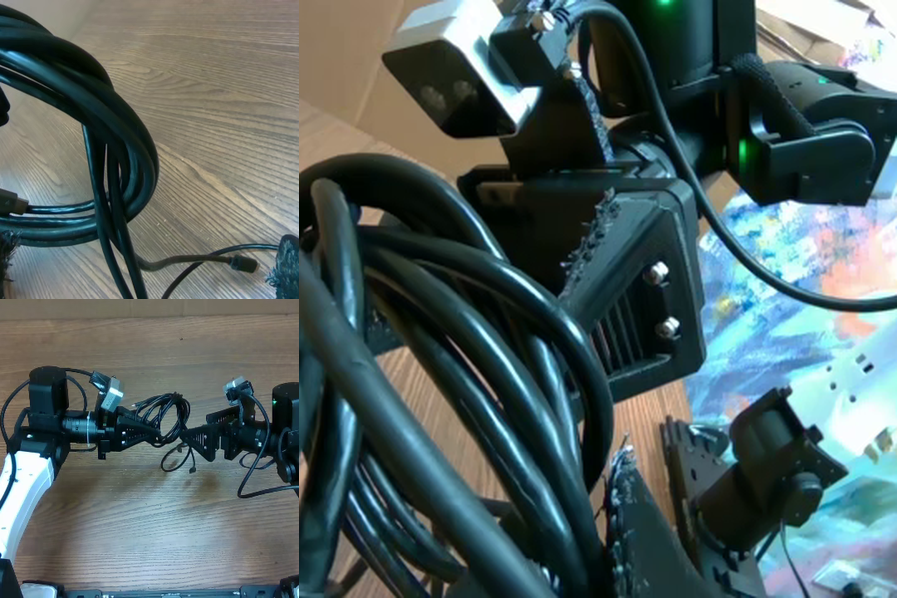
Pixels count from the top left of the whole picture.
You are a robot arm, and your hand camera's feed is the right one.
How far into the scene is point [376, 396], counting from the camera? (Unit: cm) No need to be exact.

Around 7 cm

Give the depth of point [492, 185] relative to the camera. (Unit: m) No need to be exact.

Around 0.21 m

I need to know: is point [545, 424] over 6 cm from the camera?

Yes

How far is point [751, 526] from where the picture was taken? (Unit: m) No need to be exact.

Around 0.46 m

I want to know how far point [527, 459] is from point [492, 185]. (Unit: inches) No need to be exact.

Around 6 in

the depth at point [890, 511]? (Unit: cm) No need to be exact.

Around 138 cm

